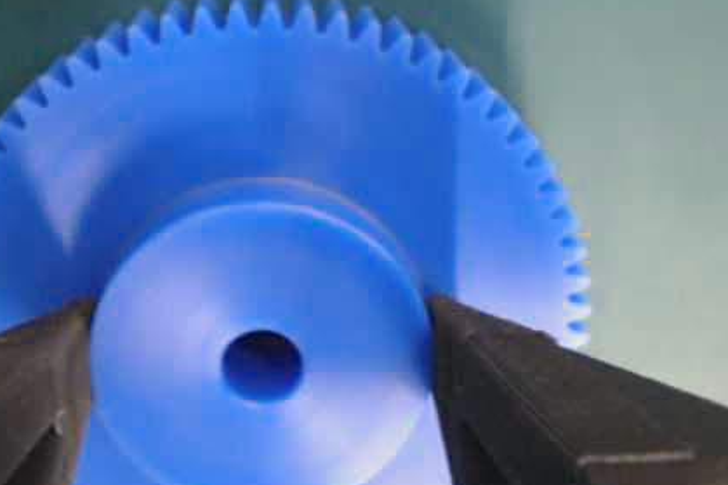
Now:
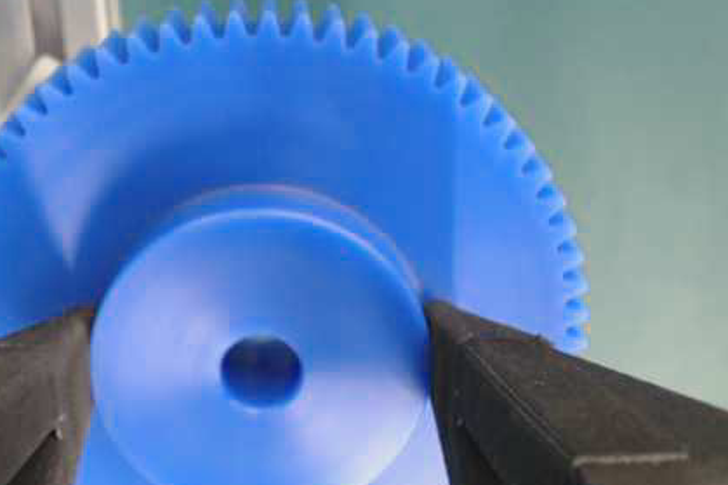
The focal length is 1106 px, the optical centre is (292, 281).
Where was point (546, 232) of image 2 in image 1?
moved
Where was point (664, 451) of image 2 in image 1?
on the gripper
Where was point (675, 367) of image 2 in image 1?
out of view
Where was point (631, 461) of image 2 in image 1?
on the gripper
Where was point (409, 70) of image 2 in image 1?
moved
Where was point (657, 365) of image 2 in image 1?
out of view
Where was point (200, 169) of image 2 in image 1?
moved
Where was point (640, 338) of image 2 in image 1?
hidden
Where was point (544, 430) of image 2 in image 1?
on the gripper
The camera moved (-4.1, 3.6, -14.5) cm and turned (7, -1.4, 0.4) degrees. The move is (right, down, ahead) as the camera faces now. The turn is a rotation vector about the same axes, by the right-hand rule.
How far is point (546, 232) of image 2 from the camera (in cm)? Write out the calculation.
In image 1: it moved, so can't triangulate
Estimated depth ≈ 16.4 cm
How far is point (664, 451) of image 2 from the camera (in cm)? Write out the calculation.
In image 1: it moves with the camera, so can't triangulate
Estimated depth ≈ 9.8 cm
